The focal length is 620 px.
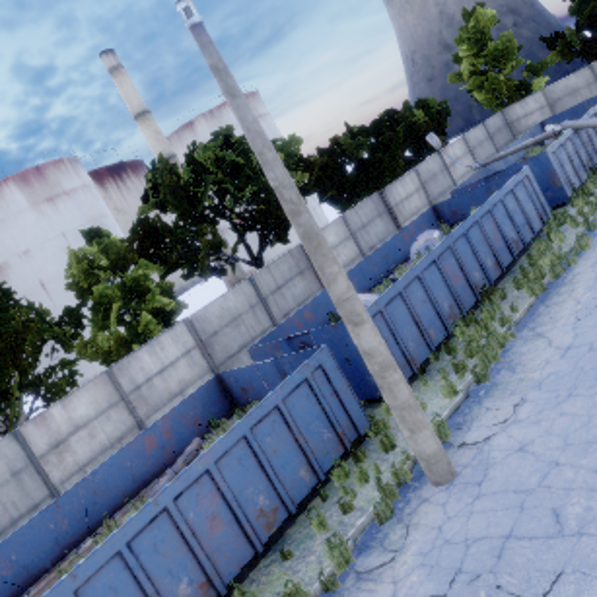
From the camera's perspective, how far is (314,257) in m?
10.1

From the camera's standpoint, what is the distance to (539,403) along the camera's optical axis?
11560 millimetres

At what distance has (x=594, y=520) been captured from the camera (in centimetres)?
820

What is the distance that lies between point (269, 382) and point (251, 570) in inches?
194

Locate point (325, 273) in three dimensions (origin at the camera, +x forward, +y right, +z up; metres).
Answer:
(10.14, 0.44, 0.43)

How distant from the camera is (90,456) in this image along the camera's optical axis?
1681 cm

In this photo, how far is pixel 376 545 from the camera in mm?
10159

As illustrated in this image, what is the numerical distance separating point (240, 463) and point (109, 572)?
2.88m

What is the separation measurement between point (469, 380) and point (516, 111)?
28.8m

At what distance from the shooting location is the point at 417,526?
10.1 metres

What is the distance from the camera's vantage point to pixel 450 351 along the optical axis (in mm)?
15851

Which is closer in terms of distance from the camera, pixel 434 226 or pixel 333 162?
pixel 434 226

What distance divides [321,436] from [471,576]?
5042 millimetres

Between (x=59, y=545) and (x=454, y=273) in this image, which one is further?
(x=454, y=273)

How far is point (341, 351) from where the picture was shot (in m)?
15.4

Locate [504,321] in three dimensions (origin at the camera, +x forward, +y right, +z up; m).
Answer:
(15.68, 5.16, -0.55)

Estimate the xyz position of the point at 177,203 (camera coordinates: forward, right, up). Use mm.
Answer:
(24986, -4884, 3907)

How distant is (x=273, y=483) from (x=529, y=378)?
5517 millimetres

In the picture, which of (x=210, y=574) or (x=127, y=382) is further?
(x=127, y=382)

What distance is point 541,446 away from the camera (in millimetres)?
10301

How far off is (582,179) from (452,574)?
20.9m

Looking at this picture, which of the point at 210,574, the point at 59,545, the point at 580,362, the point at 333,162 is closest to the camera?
the point at 210,574

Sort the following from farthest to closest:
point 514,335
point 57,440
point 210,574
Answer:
point 57,440 → point 514,335 → point 210,574
